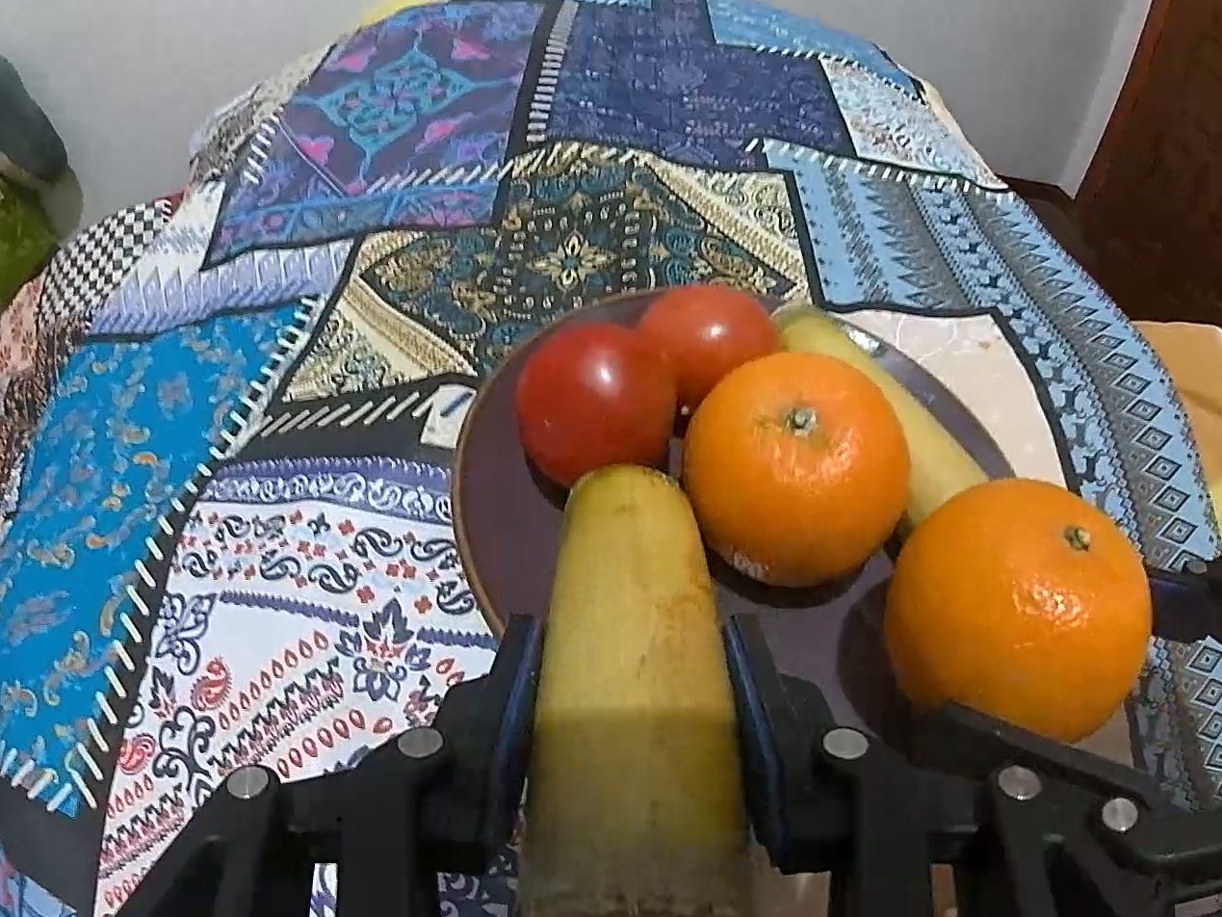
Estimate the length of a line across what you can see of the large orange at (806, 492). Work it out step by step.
True span: about 6.2 cm
Endpoints: (755, 359), (838, 576)
Apparent span = sqrt((838 - 755)^2 + (576 - 359)^2) = 232 px
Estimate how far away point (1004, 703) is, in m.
0.097
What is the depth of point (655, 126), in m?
0.312
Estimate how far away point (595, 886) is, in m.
0.065
